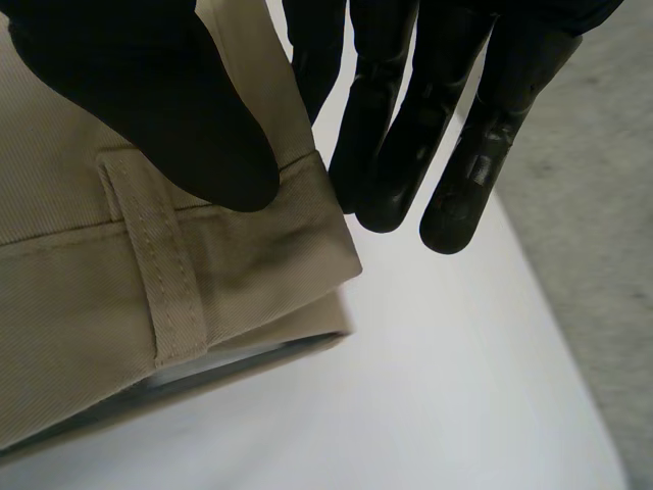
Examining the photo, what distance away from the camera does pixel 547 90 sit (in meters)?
0.546

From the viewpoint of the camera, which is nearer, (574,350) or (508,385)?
(508,385)

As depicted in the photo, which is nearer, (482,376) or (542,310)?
(482,376)

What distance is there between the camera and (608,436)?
21.95 inches

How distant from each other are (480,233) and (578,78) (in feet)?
0.800

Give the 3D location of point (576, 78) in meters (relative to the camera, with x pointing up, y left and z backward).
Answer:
(0.215, -0.334, -0.522)

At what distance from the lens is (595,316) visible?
549 millimetres

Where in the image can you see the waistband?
(255,266)

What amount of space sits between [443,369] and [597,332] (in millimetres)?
349

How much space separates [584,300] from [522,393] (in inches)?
8.06

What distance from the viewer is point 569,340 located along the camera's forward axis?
0.574 m

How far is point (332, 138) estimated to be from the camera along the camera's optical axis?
371 mm

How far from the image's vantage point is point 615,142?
19.93 inches

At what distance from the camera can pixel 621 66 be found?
19.33 inches

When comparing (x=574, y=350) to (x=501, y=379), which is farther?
(x=574, y=350)

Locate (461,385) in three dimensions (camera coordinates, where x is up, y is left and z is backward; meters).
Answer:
(-0.126, -0.122, -0.352)

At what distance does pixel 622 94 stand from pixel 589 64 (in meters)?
0.056

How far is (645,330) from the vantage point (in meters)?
0.516
